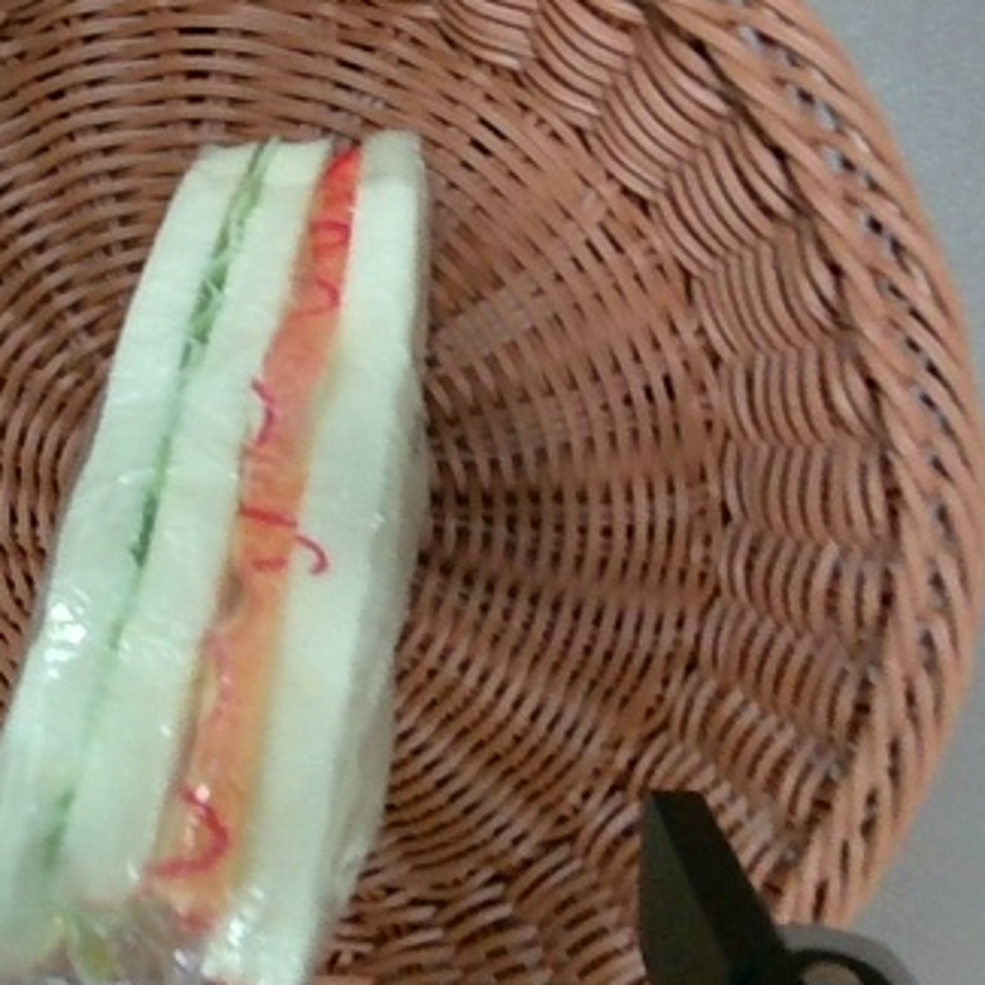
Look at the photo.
Prompt: Relative move from jaws to the sandwich at (213,659) (centimeters)?
Response: 1 centimeter left, 2 centimeters up and 1 centimeter forward

Prompt: State the distance between the gripper fingertips and the basket at (689,234).
A: 9 centimeters
B: 13 centimeters
C: 21 centimeters
D: 6 centimeters
Response: B

